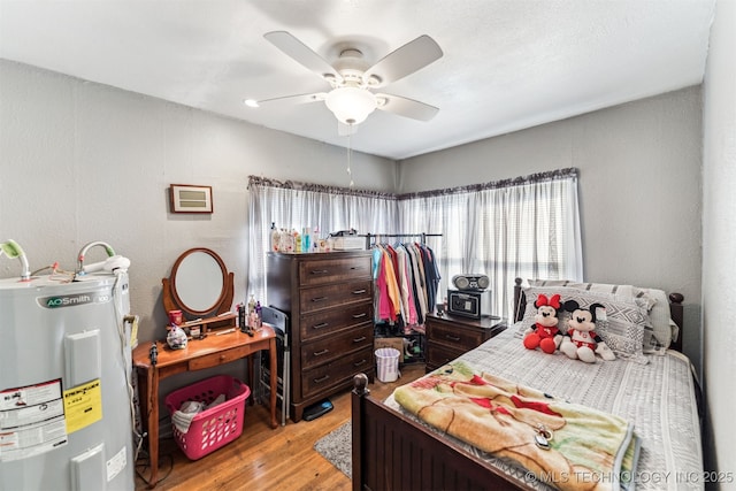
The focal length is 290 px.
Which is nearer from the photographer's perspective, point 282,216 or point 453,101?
point 453,101

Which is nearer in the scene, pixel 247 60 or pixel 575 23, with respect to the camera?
pixel 575 23

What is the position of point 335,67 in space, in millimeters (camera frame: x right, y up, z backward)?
(-179, 975, -1580)

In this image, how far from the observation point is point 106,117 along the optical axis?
199 cm

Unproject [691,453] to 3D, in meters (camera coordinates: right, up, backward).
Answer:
(1.15, -0.74, -1.03)

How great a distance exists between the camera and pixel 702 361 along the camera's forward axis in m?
1.82

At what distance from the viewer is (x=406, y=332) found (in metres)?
3.25

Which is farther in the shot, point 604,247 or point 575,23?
point 604,247

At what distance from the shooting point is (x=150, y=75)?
1.86 m

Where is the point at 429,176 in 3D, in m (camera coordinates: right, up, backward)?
(0.79, 0.88, -3.69)

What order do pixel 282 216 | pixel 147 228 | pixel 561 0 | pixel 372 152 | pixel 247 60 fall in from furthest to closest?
pixel 372 152
pixel 282 216
pixel 147 228
pixel 247 60
pixel 561 0

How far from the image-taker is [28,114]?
5.71 feet

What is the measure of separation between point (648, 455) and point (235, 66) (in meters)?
2.68

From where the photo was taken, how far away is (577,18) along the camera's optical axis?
140 cm

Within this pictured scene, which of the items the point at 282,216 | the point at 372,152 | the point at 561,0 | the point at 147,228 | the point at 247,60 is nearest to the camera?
the point at 561,0

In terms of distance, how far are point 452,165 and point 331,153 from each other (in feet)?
4.69

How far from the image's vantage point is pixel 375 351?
120 inches

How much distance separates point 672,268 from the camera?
83.5 inches

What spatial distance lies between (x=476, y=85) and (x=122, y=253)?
277cm

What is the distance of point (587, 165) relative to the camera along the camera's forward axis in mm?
2480

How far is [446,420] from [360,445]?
0.45 meters

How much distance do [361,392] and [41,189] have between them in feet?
7.45

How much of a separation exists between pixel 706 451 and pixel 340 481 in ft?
6.13
